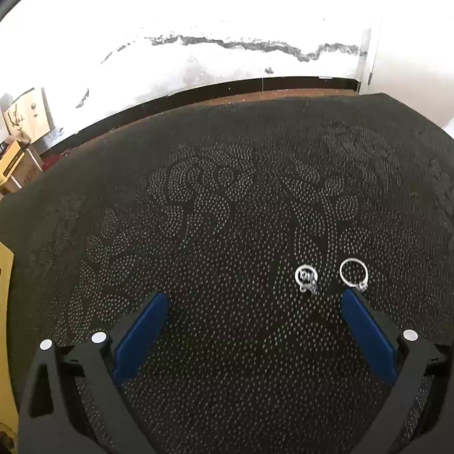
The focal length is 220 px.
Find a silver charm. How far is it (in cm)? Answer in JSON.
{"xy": [305, 275], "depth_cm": 12.0}
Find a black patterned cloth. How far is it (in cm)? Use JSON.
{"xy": [206, 206], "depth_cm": 14.9}
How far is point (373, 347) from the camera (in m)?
0.071
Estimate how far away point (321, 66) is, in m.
1.183
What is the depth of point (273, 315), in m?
0.109
